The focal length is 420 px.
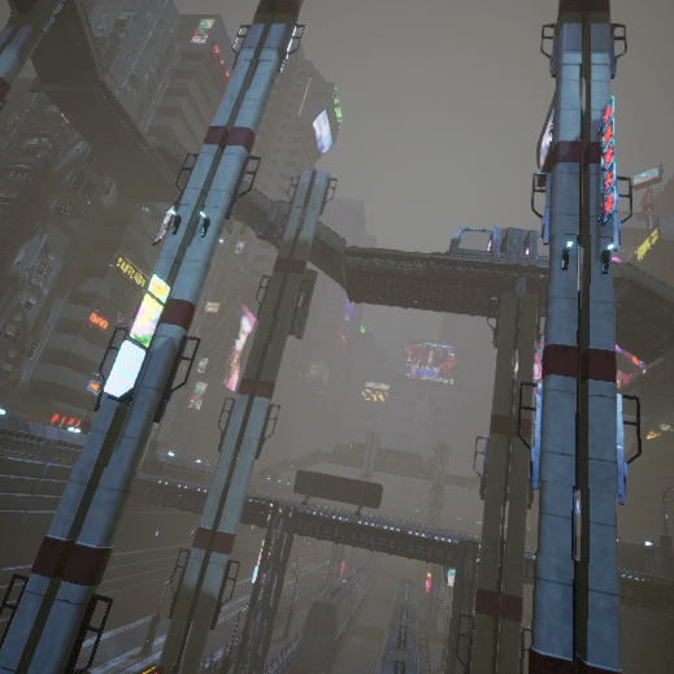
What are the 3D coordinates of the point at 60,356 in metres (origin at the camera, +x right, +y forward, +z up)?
(-25.11, 39.69, -1.91)

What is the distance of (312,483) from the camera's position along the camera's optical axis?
36041mm

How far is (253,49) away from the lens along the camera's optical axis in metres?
22.2

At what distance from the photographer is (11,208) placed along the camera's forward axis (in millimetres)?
36629

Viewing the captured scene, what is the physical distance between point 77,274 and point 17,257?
19.3 ft

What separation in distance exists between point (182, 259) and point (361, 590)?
176 ft

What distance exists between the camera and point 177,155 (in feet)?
125

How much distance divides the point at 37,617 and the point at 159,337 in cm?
959

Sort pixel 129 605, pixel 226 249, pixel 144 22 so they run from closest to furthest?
pixel 129 605
pixel 144 22
pixel 226 249

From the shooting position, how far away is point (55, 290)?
40.5 meters

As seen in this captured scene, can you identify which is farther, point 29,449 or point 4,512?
point 29,449

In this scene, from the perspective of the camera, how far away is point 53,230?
3829 centimetres

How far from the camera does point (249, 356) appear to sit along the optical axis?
1081 inches

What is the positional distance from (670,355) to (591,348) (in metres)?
21.0

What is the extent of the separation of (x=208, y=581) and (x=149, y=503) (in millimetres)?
13049

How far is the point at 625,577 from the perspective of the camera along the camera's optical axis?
2470 centimetres

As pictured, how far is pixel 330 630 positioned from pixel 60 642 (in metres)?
26.5

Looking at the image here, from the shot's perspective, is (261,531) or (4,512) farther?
(261,531)

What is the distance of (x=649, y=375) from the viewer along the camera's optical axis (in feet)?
105

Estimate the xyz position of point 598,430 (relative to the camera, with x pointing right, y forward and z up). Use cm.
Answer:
(810, 1221, -291)

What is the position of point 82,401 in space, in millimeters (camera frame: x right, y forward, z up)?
(-24249, 41257, -6355)

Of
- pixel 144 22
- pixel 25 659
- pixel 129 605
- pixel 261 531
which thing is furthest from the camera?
pixel 261 531

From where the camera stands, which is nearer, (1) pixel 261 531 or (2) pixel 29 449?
(2) pixel 29 449
